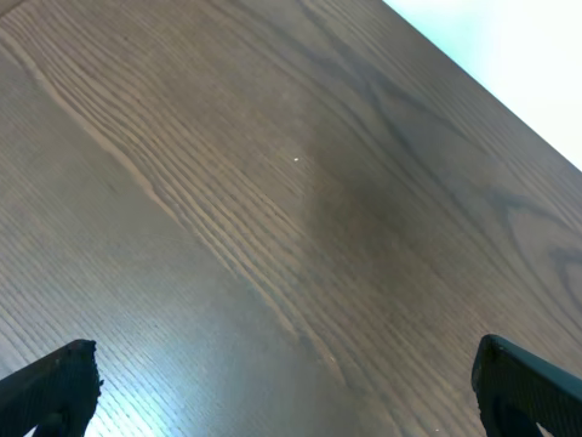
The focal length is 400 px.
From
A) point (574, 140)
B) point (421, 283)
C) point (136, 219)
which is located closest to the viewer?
point (136, 219)

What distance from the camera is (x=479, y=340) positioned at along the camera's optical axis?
40.2 cm

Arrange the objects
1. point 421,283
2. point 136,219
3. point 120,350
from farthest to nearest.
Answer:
point 421,283 > point 136,219 > point 120,350

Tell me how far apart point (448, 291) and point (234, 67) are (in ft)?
1.09

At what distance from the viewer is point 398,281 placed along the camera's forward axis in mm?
404

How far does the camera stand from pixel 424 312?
40.0 centimetres

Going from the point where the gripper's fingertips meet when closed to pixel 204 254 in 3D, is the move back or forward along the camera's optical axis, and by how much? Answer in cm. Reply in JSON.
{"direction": "forward", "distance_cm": 28.6}

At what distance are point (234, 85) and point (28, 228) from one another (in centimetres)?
25.2

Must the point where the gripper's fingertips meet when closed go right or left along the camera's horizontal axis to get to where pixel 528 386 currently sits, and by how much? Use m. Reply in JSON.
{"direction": "right", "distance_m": 0.050}

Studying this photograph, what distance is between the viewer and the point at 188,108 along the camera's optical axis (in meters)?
0.41

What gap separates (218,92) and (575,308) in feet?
1.46

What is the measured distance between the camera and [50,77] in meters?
0.40

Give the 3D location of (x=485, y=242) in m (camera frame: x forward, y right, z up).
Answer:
(0.428, 0.208, -0.025)

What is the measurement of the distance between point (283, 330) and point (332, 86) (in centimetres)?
27.0

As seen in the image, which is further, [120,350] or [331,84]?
[331,84]

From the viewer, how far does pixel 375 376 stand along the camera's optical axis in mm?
379

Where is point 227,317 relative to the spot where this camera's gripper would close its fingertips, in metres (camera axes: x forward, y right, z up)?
(0.276, -0.056, -0.060)

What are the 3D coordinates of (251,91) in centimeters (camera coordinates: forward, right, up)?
(42.9, -4.4, 13.9)

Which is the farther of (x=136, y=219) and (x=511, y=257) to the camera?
(x=511, y=257)

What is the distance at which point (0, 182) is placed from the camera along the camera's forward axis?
0.37m

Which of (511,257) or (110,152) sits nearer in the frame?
(110,152)

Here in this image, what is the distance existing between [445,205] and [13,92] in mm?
467

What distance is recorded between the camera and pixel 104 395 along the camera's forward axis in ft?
1.11

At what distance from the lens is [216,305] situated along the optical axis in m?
0.37

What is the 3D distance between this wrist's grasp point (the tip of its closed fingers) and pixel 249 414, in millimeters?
298

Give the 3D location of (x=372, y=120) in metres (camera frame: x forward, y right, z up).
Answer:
(0.443, 0.091, 0.109)

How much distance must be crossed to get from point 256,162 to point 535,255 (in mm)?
317
